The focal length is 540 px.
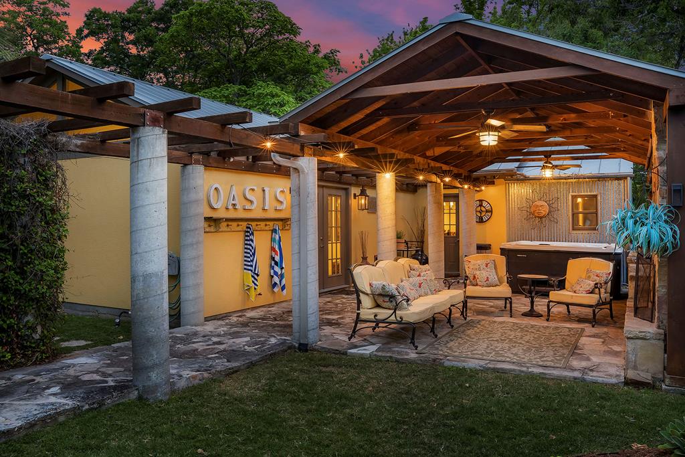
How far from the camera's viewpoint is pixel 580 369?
5.51 metres

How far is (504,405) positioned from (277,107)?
17.3m

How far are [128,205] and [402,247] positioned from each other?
7659 millimetres

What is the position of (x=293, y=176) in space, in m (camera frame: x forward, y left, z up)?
(6.84, 0.62, 0.66)

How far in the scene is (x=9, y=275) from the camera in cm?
536

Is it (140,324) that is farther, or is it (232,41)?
(232,41)

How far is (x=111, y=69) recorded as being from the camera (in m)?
23.3

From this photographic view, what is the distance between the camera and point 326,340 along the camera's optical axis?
683 cm

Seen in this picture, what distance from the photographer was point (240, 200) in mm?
8898

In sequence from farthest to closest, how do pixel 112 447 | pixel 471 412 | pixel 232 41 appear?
pixel 232 41, pixel 471 412, pixel 112 447

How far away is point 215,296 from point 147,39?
64.2 ft

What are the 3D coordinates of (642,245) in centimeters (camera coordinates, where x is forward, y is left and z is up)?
(476, -263, -15)

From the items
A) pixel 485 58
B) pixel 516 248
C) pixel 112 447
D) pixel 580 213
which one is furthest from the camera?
pixel 580 213

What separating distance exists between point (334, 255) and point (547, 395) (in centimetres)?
740

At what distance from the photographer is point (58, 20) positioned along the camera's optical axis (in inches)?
829

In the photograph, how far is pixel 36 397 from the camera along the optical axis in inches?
176

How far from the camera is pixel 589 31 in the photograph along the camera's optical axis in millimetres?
18844

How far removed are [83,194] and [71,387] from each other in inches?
205

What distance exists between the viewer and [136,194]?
4.75 metres

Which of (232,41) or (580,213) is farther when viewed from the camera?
(232,41)

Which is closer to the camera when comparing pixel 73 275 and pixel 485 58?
pixel 485 58

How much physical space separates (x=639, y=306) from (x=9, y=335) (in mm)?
6555

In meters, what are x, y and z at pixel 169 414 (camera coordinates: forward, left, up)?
(4.42, 1.41, -1.51)
